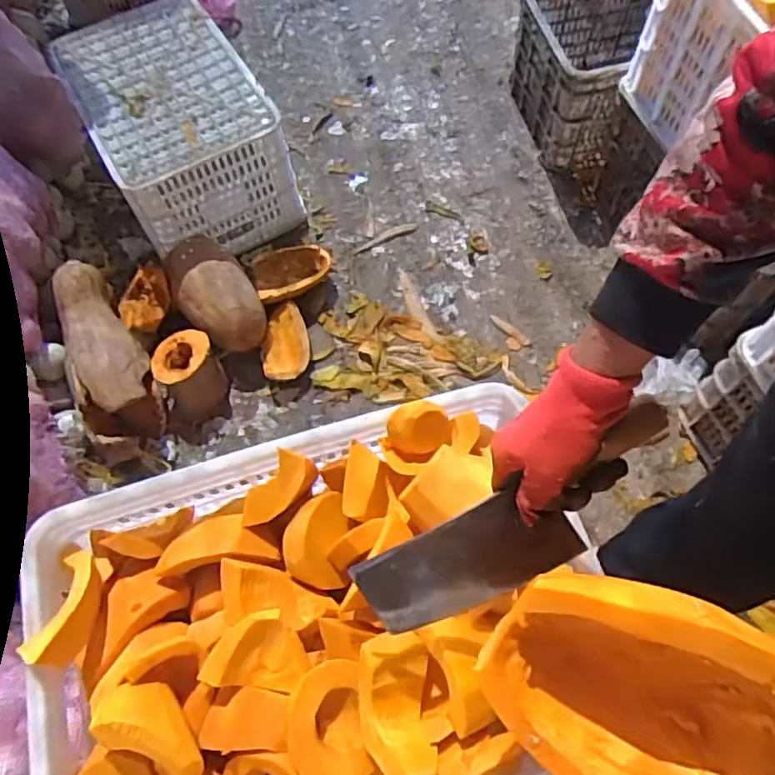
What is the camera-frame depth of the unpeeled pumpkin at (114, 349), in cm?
115.1
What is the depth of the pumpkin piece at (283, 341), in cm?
126.8
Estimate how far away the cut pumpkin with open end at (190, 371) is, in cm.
120.7
